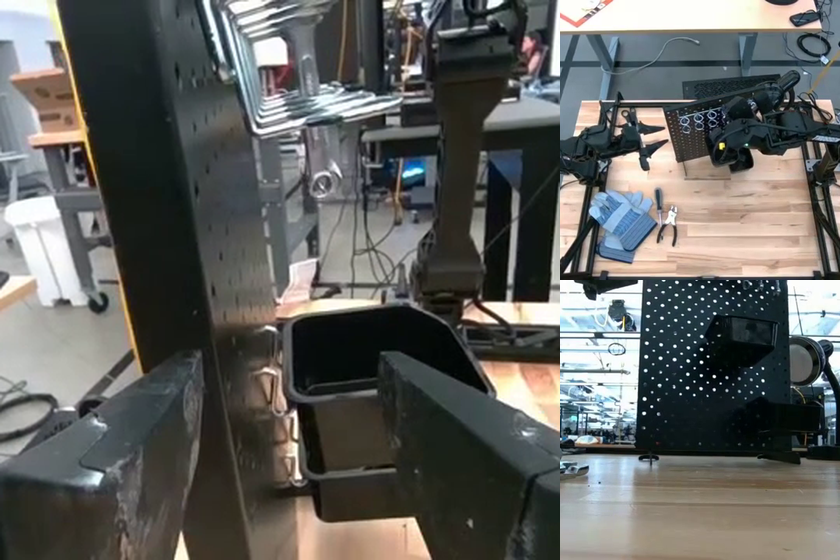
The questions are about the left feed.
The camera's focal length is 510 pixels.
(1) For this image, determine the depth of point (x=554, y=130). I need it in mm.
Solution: 1113 mm.
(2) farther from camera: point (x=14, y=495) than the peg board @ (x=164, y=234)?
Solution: No.
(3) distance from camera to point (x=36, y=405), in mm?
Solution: 2126 mm.
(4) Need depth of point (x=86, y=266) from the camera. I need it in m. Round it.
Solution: 3.04 m.
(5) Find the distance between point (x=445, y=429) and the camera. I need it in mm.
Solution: 78 mm.
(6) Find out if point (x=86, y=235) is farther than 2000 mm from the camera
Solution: Yes.
